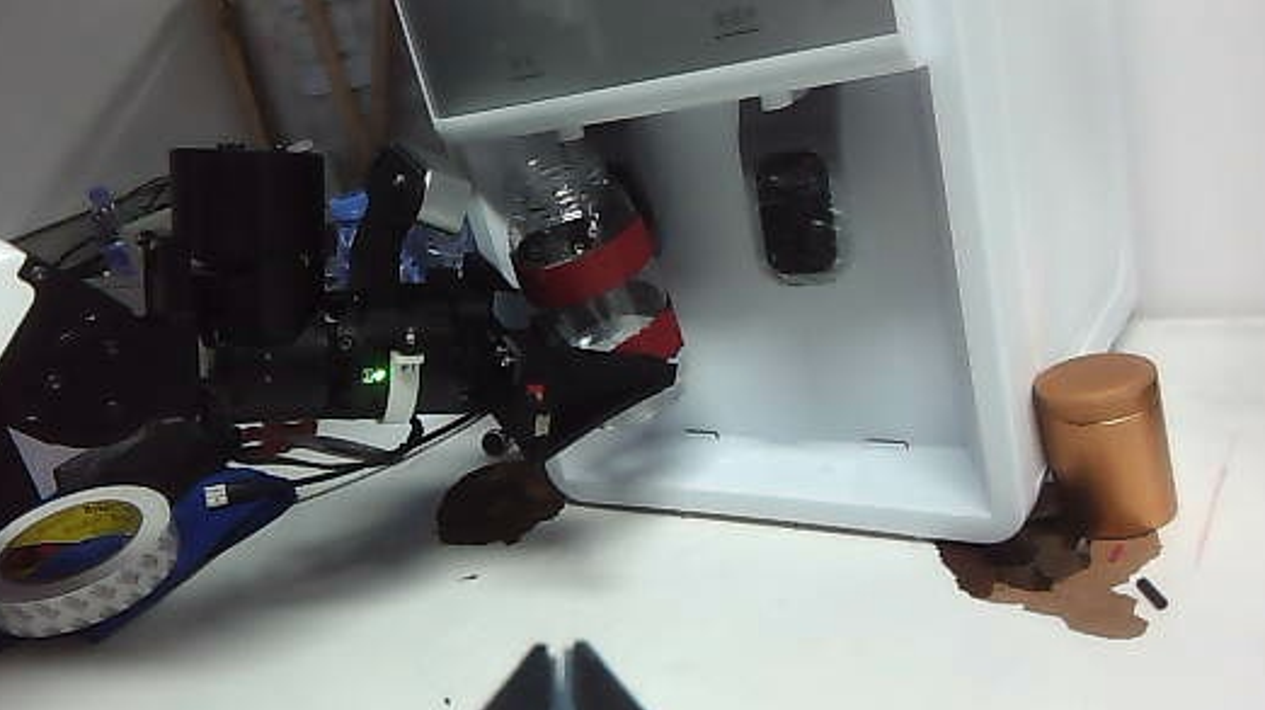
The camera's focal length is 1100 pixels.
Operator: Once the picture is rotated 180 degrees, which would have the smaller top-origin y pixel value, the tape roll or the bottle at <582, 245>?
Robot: the tape roll
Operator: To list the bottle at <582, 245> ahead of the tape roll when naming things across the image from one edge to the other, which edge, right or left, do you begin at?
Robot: right
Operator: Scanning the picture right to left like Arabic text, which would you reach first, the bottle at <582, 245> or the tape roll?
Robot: the bottle
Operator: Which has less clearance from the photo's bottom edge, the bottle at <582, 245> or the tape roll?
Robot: the tape roll
